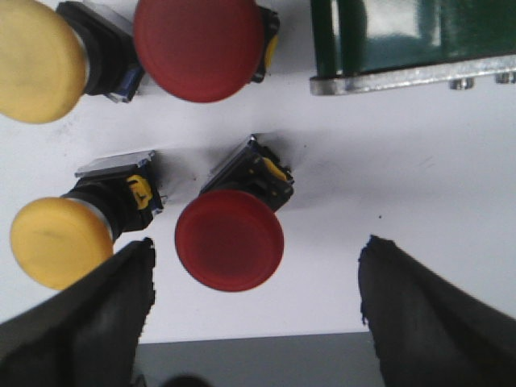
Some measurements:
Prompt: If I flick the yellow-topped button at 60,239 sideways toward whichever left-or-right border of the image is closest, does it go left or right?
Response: left

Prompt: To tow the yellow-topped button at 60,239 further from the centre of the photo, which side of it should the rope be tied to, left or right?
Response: left

